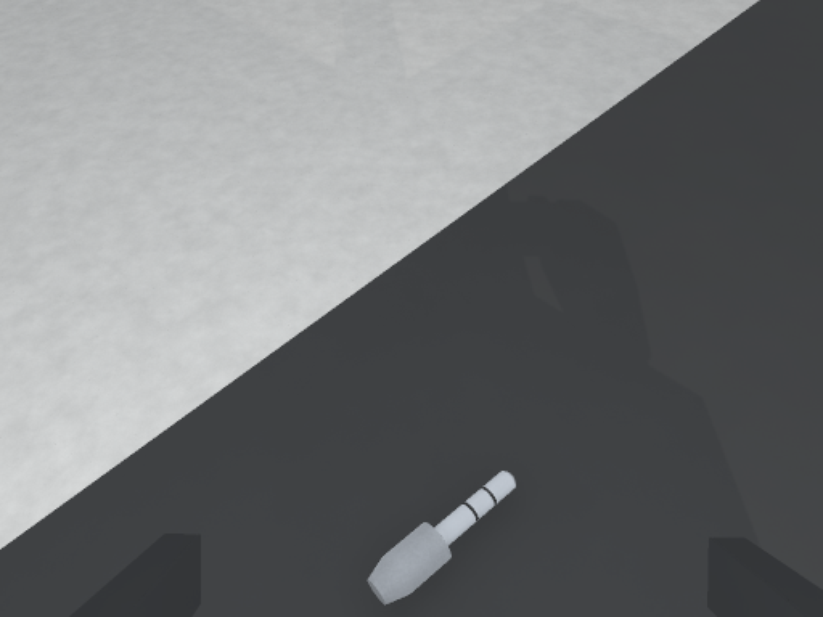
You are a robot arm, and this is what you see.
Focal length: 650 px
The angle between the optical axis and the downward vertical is 42°.
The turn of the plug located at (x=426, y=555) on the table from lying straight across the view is 40°.
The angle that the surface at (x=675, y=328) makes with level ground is 0°.
